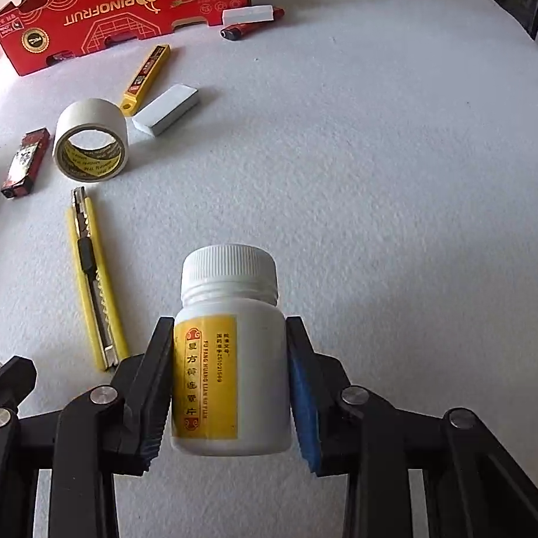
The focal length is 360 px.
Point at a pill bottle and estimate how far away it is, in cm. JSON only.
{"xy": [228, 356], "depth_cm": 8.9}
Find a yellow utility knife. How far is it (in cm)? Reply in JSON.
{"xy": [104, 329], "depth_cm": 16.5}
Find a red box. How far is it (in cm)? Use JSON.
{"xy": [62, 18], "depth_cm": 30.0}
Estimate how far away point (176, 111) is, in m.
0.242
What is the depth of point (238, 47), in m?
0.297
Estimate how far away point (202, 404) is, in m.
0.084
